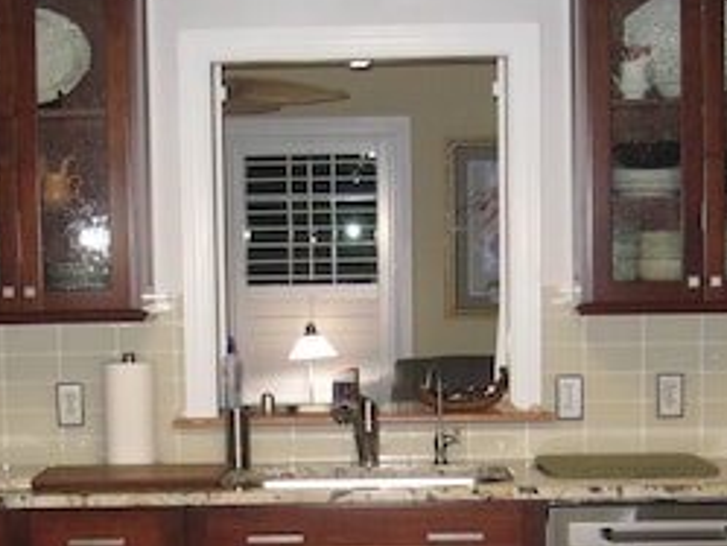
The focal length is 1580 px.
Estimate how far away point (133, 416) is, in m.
4.531
